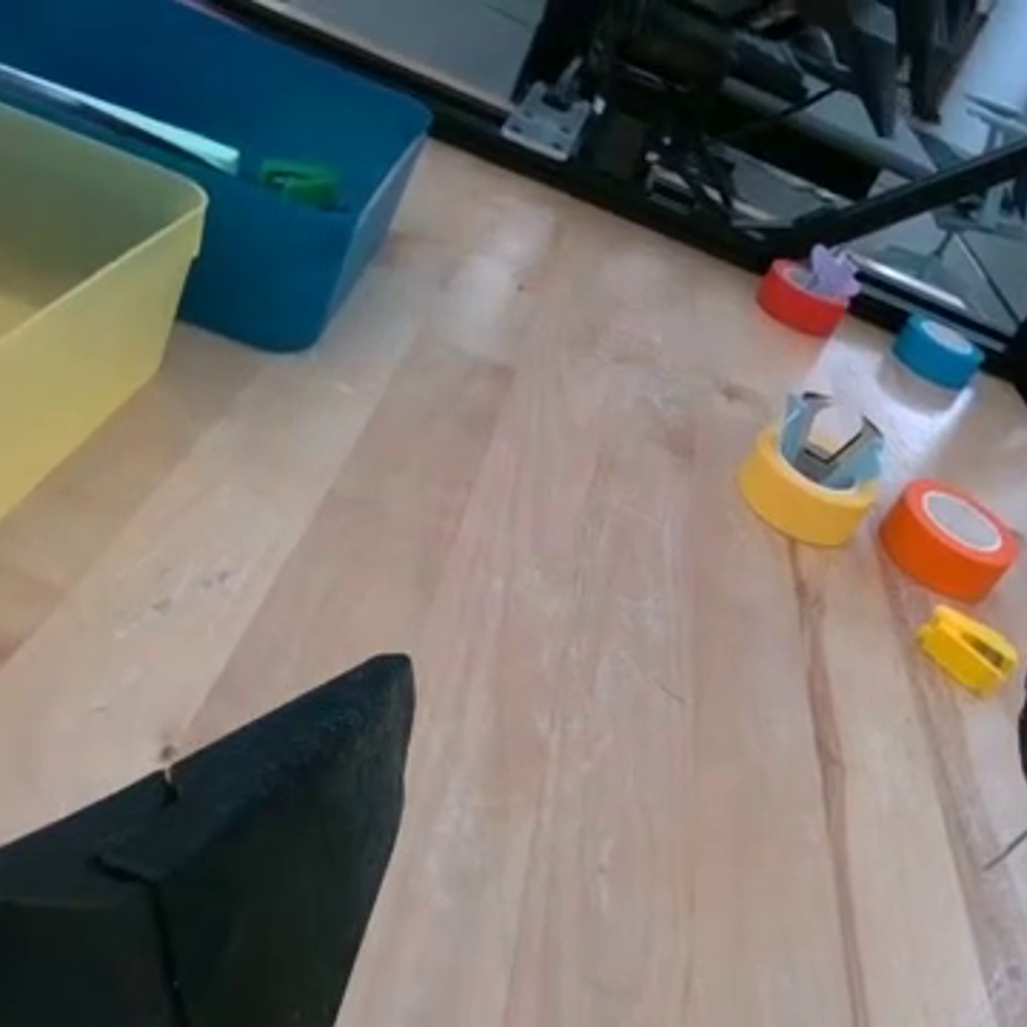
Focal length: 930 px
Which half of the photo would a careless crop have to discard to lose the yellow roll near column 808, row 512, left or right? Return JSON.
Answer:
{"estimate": "right"}
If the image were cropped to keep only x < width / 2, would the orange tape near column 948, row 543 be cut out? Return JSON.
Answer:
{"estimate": "yes"}
